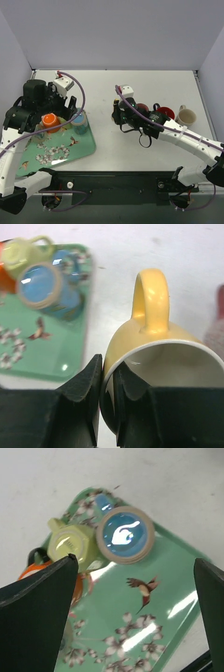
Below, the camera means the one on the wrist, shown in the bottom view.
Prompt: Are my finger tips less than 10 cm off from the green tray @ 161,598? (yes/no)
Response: no

